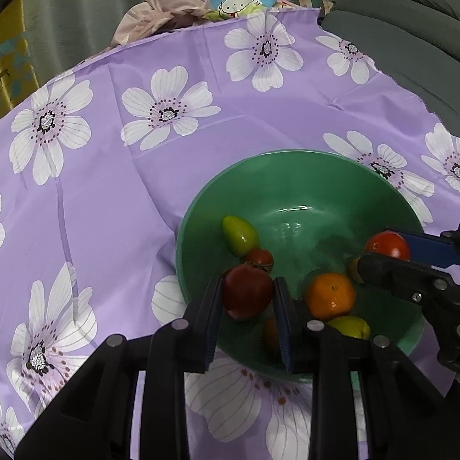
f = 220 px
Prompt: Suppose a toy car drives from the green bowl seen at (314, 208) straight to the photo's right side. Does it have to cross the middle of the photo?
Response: No.

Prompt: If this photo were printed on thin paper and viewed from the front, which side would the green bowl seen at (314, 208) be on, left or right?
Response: Right.

